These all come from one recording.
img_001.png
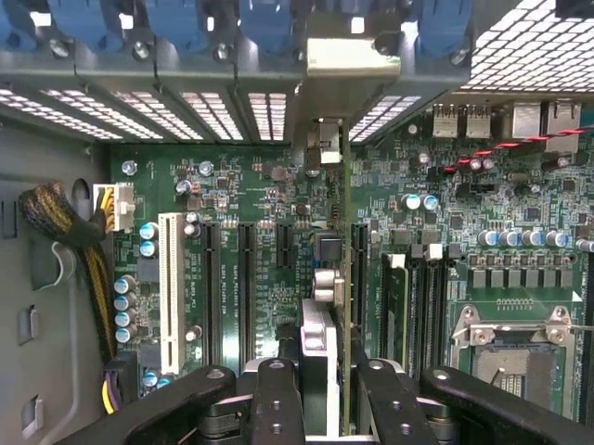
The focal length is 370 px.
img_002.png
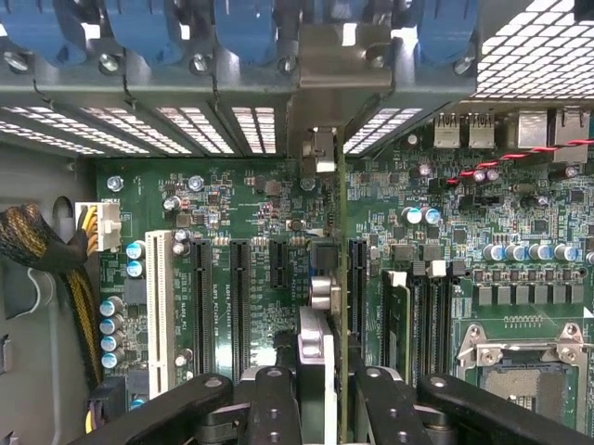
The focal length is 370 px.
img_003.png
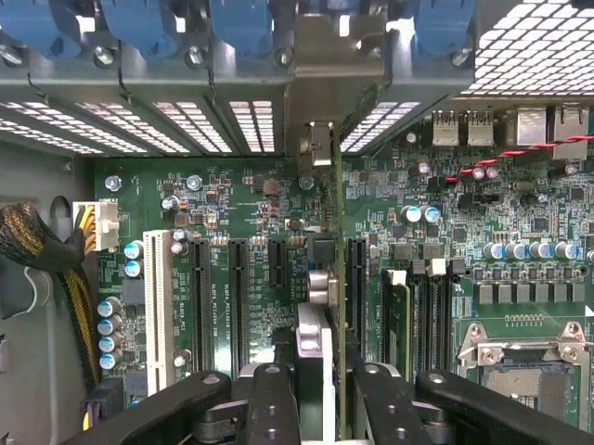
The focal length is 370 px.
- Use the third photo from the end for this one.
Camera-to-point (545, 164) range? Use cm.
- ~20.7 cm
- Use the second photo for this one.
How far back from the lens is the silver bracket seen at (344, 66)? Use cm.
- ~8.4 cm
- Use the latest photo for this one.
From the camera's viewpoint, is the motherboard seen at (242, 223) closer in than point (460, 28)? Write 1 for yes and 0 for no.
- 0
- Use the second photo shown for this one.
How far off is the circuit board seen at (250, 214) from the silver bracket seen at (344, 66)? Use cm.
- ~12.0 cm
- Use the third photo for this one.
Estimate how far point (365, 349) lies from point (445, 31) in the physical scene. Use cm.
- ~16.2 cm
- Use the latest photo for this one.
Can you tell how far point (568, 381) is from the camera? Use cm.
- ~20.3 cm
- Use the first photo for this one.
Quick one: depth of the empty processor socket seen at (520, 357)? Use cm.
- ~21.4 cm
